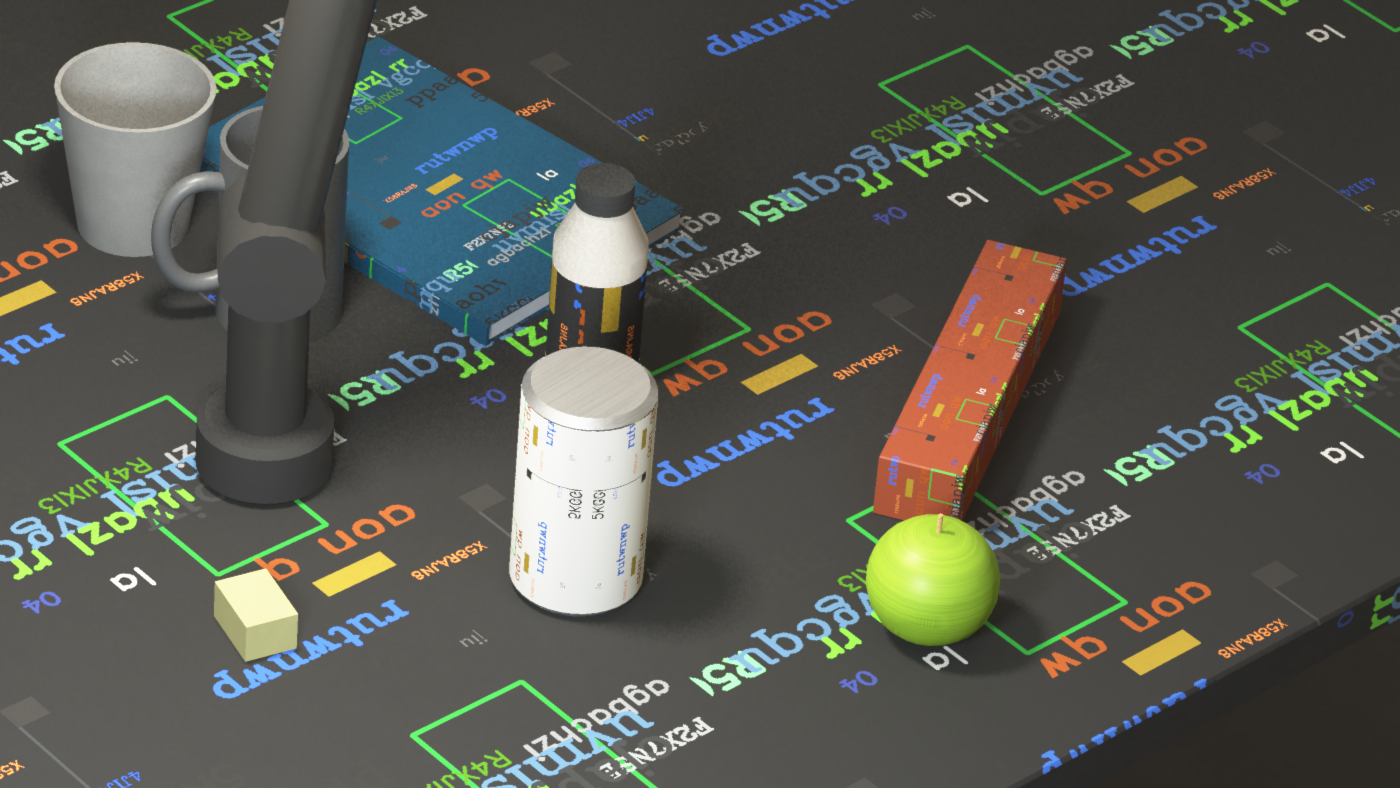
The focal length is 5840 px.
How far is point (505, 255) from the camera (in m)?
3.086
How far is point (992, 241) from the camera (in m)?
3.088
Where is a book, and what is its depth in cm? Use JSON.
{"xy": [456, 195], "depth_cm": 312.8}
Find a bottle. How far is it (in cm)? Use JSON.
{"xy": [599, 266], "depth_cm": 295.7}
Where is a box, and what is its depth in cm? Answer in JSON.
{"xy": [970, 384], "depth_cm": 298.4}
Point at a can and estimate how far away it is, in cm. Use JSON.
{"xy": [583, 480], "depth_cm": 281.2}
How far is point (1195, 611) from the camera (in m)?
2.906
